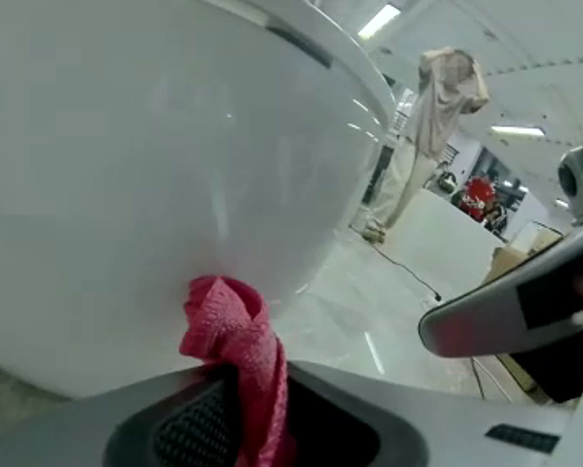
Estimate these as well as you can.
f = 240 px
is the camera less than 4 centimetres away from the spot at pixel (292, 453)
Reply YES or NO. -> NO.
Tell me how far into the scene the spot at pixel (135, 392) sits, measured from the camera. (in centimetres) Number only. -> 5.5
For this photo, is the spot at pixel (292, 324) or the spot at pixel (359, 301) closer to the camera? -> spot at pixel (292, 324)
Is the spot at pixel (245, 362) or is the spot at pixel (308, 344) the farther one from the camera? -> spot at pixel (308, 344)
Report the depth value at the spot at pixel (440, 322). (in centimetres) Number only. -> 11.0
